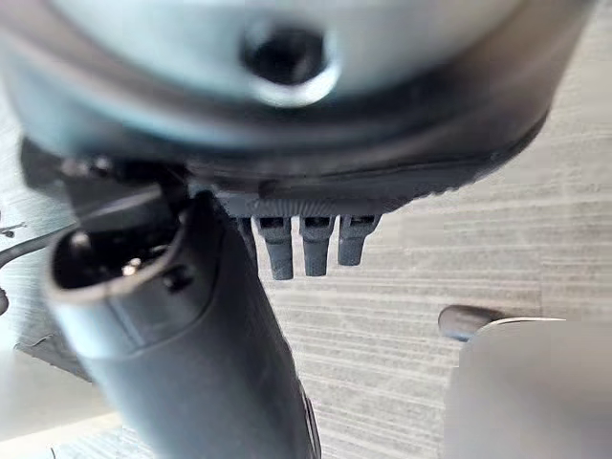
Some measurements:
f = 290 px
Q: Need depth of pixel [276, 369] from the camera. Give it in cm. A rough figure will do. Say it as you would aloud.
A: seven centimetres
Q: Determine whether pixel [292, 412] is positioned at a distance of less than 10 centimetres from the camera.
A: yes
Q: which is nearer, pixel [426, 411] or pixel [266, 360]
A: pixel [266, 360]
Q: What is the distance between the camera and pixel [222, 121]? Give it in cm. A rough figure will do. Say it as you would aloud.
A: five centimetres
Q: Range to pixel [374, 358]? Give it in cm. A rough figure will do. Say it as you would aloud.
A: sixty-two centimetres
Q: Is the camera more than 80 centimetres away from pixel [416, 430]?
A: no
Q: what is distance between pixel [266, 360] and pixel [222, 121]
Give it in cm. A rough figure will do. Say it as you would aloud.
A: five centimetres
